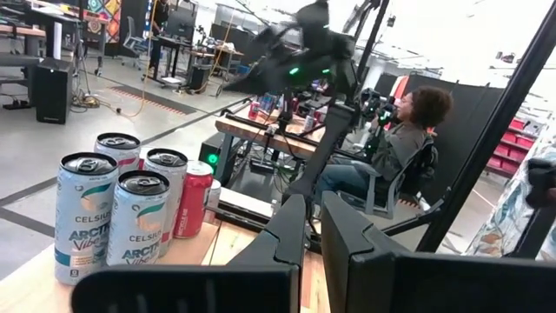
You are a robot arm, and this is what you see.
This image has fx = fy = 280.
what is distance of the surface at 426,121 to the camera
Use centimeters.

Estimated at 187 centimeters.

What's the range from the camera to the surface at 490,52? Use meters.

Roughly 4.10 meters.

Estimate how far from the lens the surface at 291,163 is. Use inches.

Around 127 inches.

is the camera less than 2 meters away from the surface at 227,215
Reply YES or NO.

YES

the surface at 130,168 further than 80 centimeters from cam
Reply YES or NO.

NO

